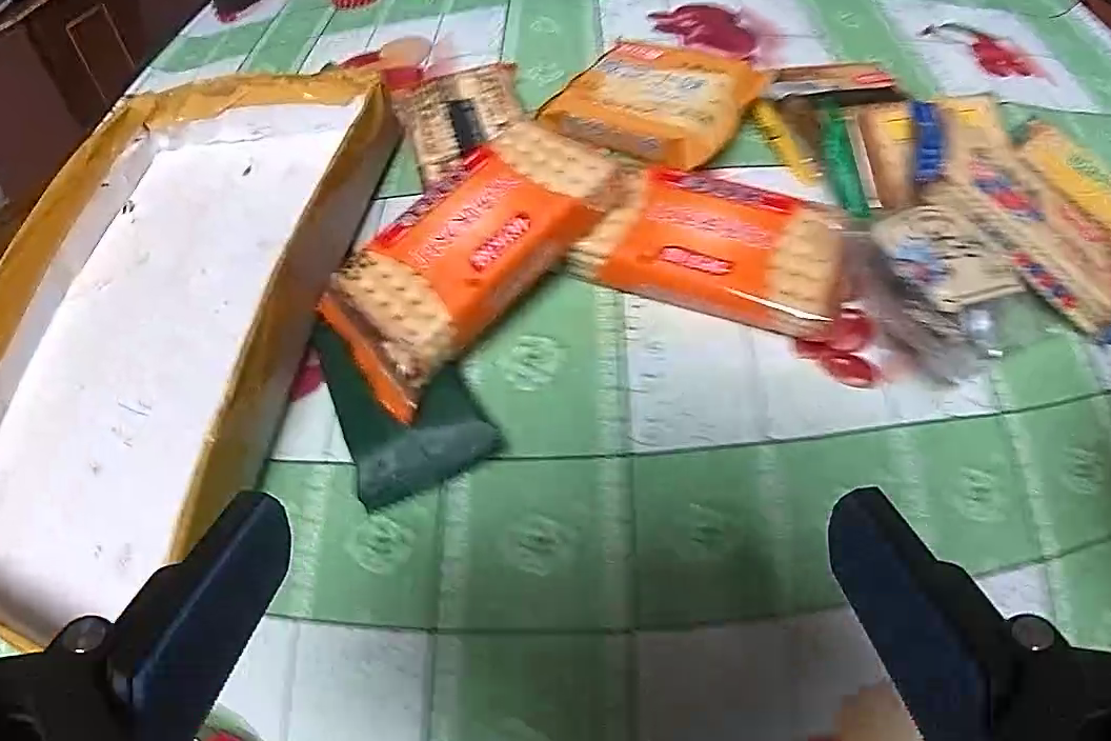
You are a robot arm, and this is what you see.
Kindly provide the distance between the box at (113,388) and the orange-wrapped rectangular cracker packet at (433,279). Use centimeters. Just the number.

17

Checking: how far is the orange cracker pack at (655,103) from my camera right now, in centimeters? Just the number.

28

